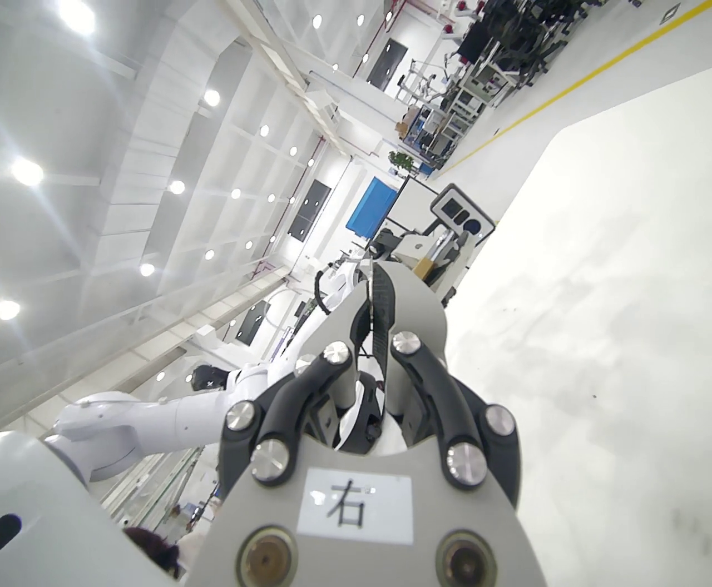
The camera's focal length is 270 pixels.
1. The point at (516,265) closer than the point at (163,68)?
yep
2. How much is the distance from the point at (163,68) to the point at (516,265)?
It's about 12.7 ft.
3. How far away does the point at (172,21) sit from the point where this was shot?
Around 7.7 ft.
